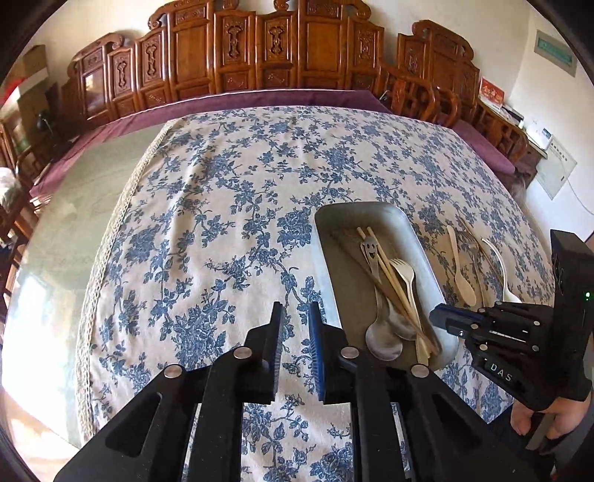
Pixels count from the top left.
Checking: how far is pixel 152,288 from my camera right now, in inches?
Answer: 9.8 inches
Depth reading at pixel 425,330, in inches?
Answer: 8.9 inches
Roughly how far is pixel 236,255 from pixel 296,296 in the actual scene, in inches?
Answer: 3.6 inches
